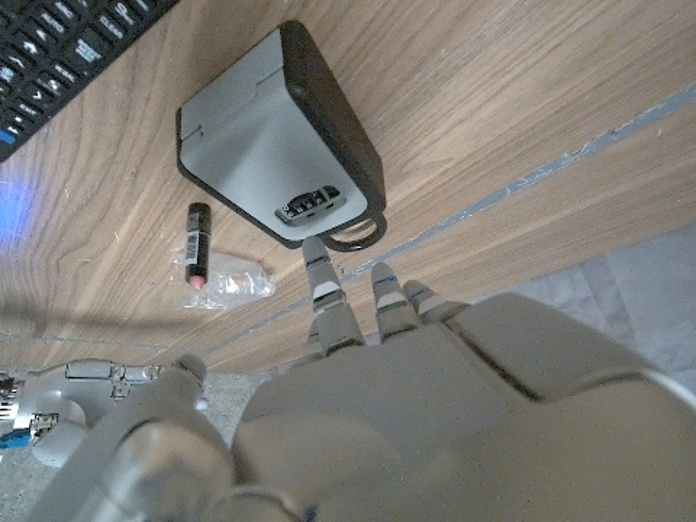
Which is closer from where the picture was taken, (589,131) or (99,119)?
(99,119)

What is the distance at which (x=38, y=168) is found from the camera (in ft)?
0.623

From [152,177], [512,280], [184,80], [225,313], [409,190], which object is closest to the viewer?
[184,80]

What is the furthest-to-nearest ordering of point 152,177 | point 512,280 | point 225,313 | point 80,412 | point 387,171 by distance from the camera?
1. point 512,280
2. point 225,313
3. point 80,412
4. point 387,171
5. point 152,177

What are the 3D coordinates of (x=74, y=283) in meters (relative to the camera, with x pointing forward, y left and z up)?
(0.322, 0.309, -0.023)

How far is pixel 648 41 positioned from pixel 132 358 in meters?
0.804

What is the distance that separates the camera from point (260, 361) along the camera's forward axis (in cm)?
80.5

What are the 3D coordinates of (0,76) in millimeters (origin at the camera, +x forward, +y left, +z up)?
(122, 151, 74)

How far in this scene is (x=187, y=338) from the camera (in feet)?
1.831

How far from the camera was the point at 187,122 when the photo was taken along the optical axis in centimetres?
16.3

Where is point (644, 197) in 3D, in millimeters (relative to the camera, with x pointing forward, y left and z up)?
(365, -285, 56)

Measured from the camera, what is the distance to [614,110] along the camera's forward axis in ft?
0.821

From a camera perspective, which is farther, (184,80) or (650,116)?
(650,116)

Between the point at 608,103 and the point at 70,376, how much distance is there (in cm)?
55.4

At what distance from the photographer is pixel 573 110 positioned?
0.796 ft

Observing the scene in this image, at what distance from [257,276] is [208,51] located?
20.9 centimetres

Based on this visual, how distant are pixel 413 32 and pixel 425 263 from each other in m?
0.279

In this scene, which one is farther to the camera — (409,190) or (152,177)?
(409,190)

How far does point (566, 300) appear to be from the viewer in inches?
19.48

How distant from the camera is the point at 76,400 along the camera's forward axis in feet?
1.085

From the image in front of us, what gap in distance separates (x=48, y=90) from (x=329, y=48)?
13.7 cm

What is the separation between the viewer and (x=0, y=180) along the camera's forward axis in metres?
0.191
